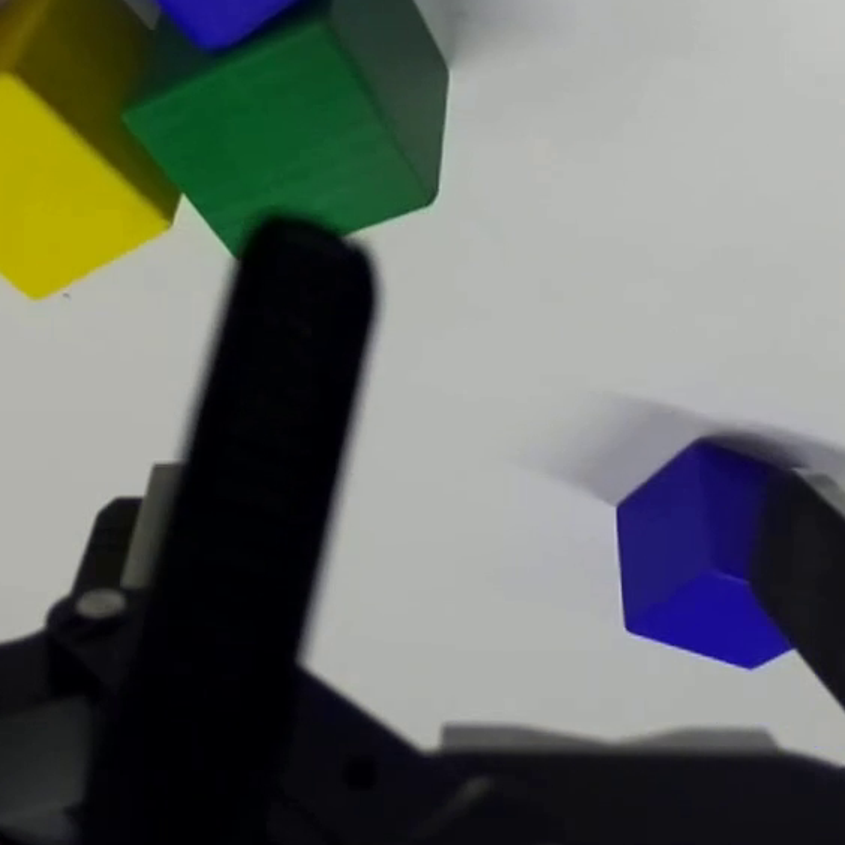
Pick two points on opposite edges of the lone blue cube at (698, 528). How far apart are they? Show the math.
Physical size ≈ 7.2 cm
Edge pixels: (692, 442), (709, 656)
Size in the image = √((709 − 692)² + (656 − 442)²) = 215 px
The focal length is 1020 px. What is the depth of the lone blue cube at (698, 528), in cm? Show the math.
Depth = focal length × physical size / size in the image = 1020 × 7.2 / 215 = 34.2 cm
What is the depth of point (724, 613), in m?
0.33
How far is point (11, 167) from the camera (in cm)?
22.6
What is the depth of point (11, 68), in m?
0.21
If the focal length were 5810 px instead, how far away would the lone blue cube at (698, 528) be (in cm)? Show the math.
Depth = focal length × physical size / size in the image = 5810 × 7.2 / 215 = 194.6 cm
